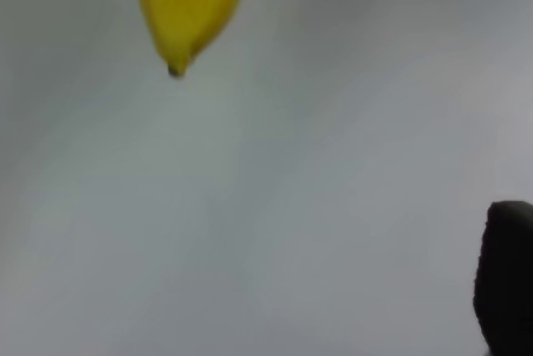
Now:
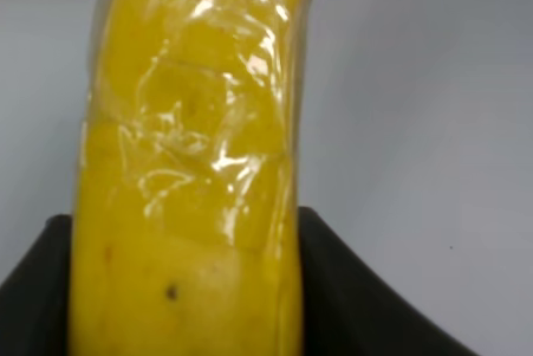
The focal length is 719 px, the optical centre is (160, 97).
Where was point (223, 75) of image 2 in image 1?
out of view
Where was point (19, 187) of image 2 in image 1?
[40, 30]
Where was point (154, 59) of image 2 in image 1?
out of view
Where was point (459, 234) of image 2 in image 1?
[373, 131]
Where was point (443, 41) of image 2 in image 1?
out of view
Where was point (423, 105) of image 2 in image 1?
[368, 31]
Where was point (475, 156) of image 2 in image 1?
[398, 76]
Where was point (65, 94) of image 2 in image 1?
out of view
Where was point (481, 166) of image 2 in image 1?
[401, 84]
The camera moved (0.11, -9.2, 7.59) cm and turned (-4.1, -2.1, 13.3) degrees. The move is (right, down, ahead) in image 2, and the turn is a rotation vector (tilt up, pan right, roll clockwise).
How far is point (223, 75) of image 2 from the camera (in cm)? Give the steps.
In image 1: out of view, so can't triangulate
Depth by eye ~ 9.5 cm
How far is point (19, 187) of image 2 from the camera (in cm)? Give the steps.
In image 1: (40, 30)
Lens distortion: small
Corrected for the turn = (40, 30) rotated by (4.1, 2.1, -13.3) degrees = (48, 5)
Parallax in y = 5 - 187 = -182 px
Pixels from centre = 5 - 97 = -92 px
Depth = (focal length * move down - pixels from centre * move ahead) / parallax = (719 * (-9.2) - (-92) * 7.59) / (-182) = (-6614.8 - (-698.28)) / (-182) = -5916.52 / (-182) = 32.5 cm
